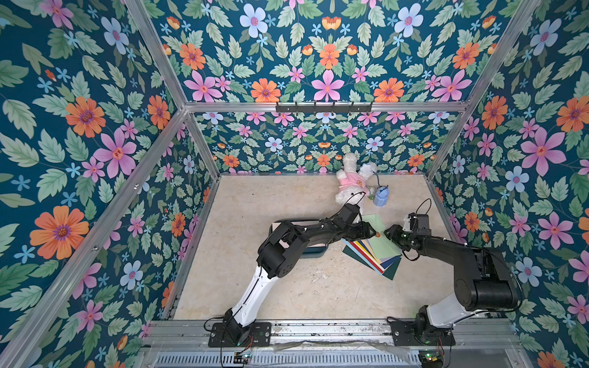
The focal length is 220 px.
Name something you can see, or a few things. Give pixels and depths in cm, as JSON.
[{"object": "dark green envelope", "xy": [390, 274], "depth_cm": 88.7}, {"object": "blue faceted toy figure", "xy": [382, 193], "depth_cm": 103.2}]
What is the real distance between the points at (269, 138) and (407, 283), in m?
0.870
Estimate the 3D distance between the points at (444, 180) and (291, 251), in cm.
95.2
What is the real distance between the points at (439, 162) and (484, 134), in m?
0.291
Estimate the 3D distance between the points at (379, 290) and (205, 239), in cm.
74.8
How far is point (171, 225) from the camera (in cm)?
91.1
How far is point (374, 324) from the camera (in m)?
0.783
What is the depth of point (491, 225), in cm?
86.0
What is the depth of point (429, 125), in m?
1.038
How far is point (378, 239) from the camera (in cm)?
96.5
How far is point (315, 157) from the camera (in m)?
1.178
